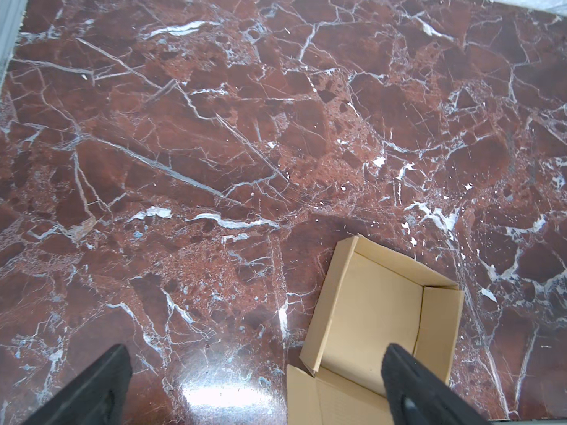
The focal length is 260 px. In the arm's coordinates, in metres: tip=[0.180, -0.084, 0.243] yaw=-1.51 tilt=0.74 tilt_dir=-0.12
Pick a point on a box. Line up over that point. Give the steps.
Box: at (386, 301)
Going straight down, the gripper lands at: (223, 308)
Error right in the image ≈ 0.224 m
Error up in the image ≈ 0.004 m
Image right, in the arm's axes = (cos(yaw), sin(yaw)) = (cos(-1.51), sin(-1.51)) = (0.061, -0.998)
Image up, in the arm's axes = (-sin(yaw), cos(yaw)) = (0.998, 0.061)
Move = error right · image right + error up · image up = 0.224 · (0.061, -0.998) + 0.004 · (0.998, 0.061) = (0.018, -0.223) m
Target = tip + move = (0.180, -0.084) + (0.018, -0.223) = (0.198, -0.307) m
Length of the move = √(0.018² + (-0.223)²) = 0.224 m
Already lined up (within 0.02 m)? 0.224 ≥ 0.02, so no
